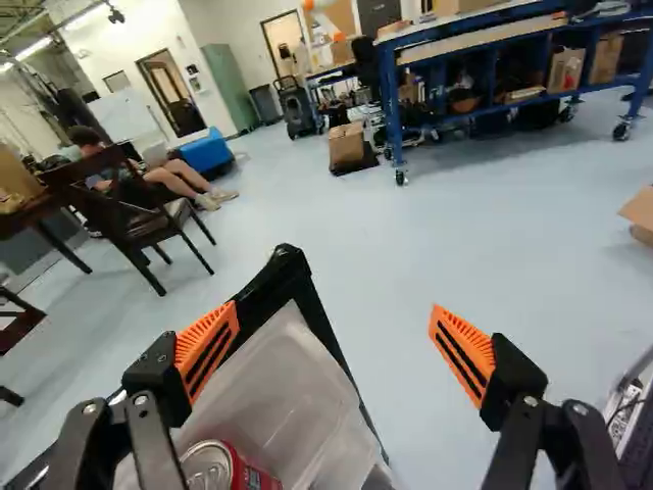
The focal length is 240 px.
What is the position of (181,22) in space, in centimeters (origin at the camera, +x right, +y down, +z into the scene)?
(-306.2, -456.1, 457.8)

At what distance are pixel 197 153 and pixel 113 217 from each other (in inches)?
88.38

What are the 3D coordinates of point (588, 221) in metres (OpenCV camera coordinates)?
(1.324, -0.185, 1.259)

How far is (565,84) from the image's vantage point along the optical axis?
168.3 cm

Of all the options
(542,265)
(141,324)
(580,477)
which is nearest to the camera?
(580,477)

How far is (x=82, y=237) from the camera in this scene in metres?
2.819

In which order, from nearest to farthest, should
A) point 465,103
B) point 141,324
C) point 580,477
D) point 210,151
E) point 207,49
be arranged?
point 580,477 < point 141,324 < point 465,103 < point 210,151 < point 207,49

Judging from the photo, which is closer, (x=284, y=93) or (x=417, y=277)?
(x=417, y=277)

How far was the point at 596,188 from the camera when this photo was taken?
145.2cm

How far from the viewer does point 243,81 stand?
19.553ft

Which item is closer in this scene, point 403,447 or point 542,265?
point 403,447

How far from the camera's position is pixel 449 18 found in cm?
150.7

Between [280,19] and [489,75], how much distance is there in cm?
607.3

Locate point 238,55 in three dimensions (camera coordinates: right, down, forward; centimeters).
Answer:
(-236.2, -476.7, 568.6)

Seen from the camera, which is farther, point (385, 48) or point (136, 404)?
point (385, 48)

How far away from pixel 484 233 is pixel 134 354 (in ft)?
6.577

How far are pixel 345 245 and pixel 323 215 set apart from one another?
479 mm

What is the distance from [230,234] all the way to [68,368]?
49.61 inches

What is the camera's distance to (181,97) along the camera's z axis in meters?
5.452

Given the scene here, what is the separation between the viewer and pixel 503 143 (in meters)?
2.224

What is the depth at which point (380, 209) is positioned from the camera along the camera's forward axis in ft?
5.966

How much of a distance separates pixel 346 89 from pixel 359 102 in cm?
72.3

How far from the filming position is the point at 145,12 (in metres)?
4.449
